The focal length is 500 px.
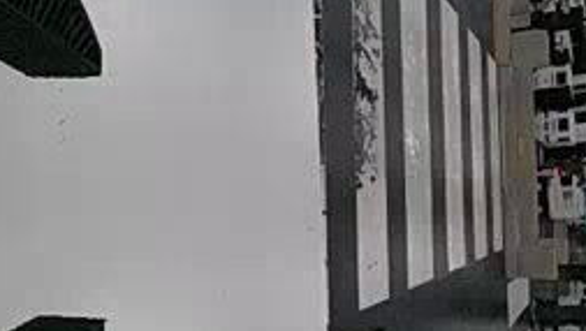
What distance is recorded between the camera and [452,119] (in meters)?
4.281

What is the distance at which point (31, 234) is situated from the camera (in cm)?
34.0

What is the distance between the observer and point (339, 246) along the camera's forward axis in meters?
2.390

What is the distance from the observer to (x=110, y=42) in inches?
16.18

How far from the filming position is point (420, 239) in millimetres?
3402

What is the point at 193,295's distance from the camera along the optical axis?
1.528ft

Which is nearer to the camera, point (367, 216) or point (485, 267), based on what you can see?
point (367, 216)

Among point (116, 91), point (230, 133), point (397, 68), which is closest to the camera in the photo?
point (116, 91)

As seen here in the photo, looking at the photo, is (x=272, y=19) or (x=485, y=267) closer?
(x=272, y=19)

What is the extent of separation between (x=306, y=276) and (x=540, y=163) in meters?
9.411

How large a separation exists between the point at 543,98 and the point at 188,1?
9329 mm

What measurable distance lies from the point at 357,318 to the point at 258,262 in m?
2.099

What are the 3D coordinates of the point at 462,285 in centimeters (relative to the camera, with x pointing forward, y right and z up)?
(430.5, 145.7, -104.2)

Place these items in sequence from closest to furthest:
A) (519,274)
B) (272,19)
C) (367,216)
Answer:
(272,19)
(367,216)
(519,274)

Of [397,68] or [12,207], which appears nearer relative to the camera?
[12,207]

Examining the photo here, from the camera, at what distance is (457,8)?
4.623m

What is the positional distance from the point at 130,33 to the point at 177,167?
12.3cm

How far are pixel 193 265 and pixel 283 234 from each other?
0.157 meters

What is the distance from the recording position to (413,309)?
126.34 inches

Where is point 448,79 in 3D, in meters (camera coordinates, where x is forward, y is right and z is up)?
(4.242, 1.286, 0.707)

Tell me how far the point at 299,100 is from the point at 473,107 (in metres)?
4.703

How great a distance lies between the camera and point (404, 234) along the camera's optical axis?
3.143m

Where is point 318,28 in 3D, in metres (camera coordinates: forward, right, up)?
(2.338, 0.115, 0.622)
